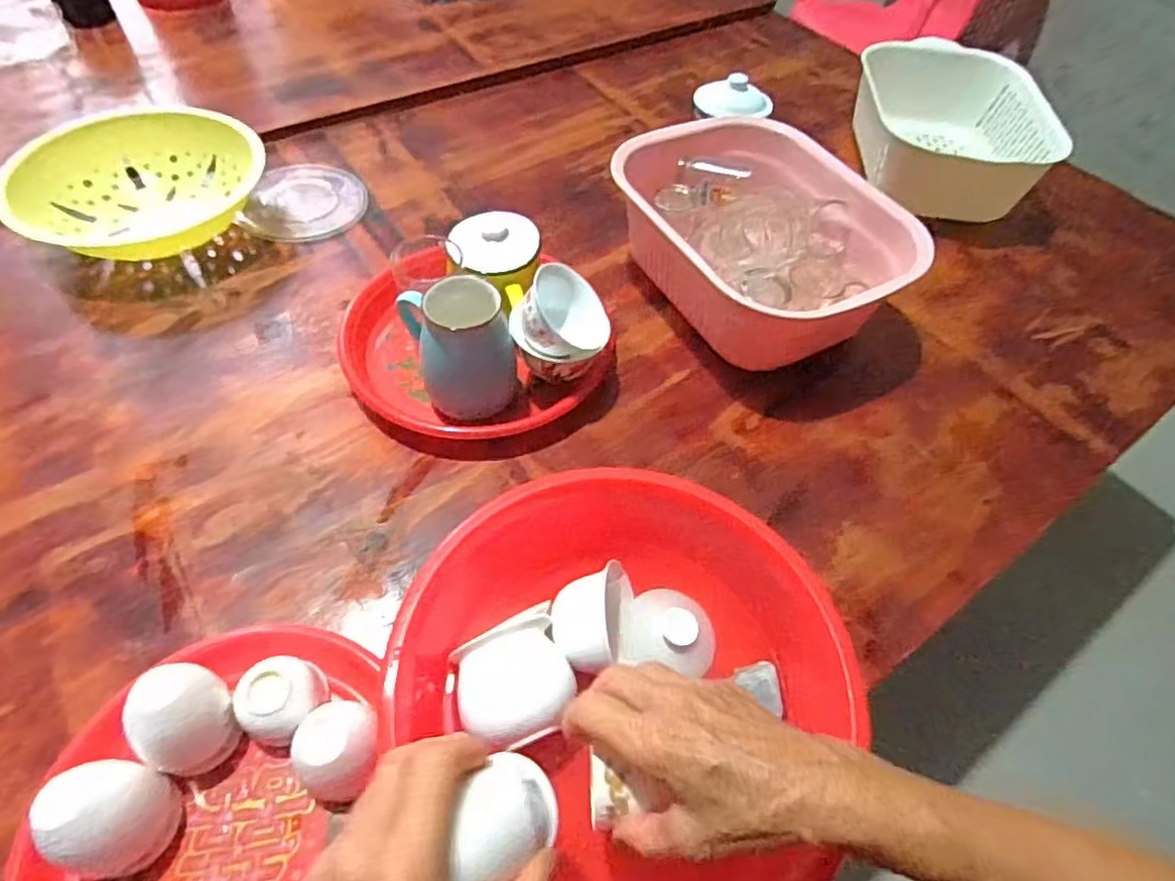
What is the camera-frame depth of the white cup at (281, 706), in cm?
41.7
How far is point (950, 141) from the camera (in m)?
0.772
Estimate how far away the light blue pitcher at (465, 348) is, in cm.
56.2
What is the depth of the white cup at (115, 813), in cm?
36.6
